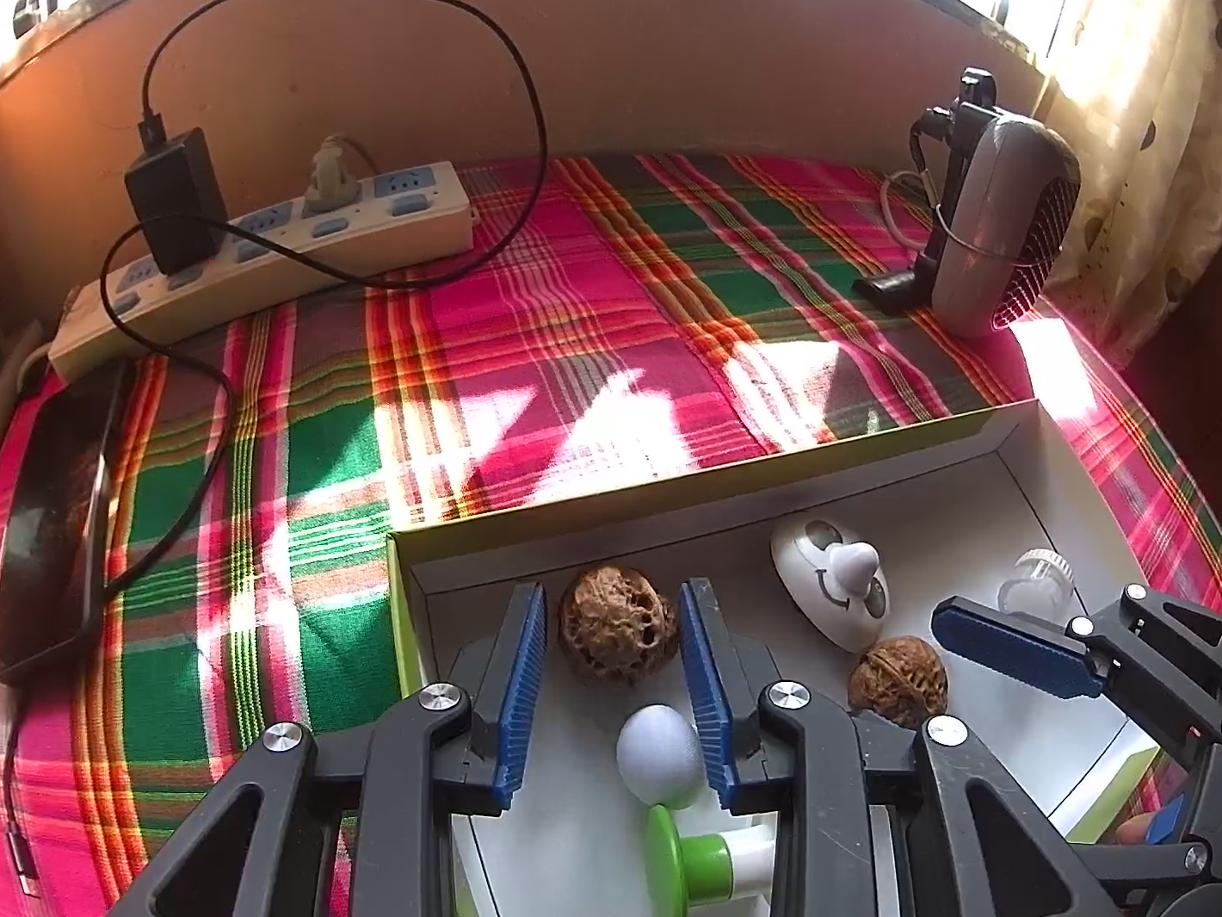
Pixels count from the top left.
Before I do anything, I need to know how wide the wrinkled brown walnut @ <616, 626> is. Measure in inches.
1.1 inches

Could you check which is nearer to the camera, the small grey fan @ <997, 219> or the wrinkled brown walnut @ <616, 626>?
the wrinkled brown walnut

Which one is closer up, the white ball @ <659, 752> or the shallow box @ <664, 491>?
the white ball

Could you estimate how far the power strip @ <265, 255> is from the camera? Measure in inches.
7.9 inches

